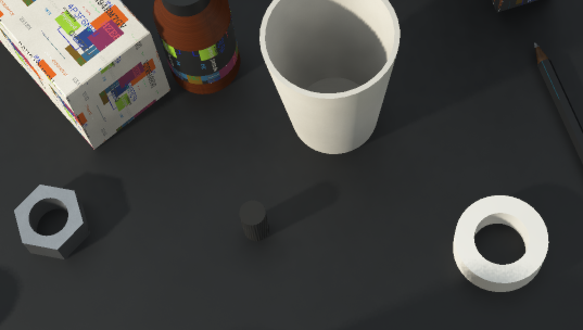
Prompt: How distant is the cup at pixel (331, 56) from the bottle at pixel (195, 28)? (in cm)
Response: Somewhere around 9.4 cm.

Prompt: How distant is the point at (85, 79) from the point at (284, 176)? (in cm)
Response: Somewhere around 14.0 cm.

Prompt: How distant is the point at (52, 99) from the point at (197, 62)? (in cm)
Response: Somewhere around 10.4 cm.

Prompt: How distant is the point at (380, 166) from the point at (291, 18)? (in cm)
Response: Somewhere around 11.4 cm.

Prompt: Depth estimate for the point at (52, 99), please. (in cm)
Response: About 78.0 cm from the camera.

